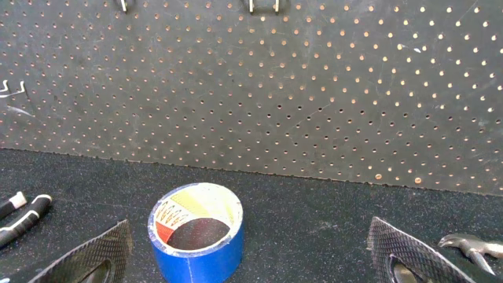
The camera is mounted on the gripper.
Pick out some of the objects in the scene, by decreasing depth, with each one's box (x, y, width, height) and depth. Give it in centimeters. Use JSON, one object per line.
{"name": "black tool handle", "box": [0, 194, 52, 54], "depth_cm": 30.4}
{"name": "metal hammer", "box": [439, 233, 64, 41], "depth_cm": 25.4}
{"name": "blue tape roll", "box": [148, 183, 96, 100], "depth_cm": 21.9}

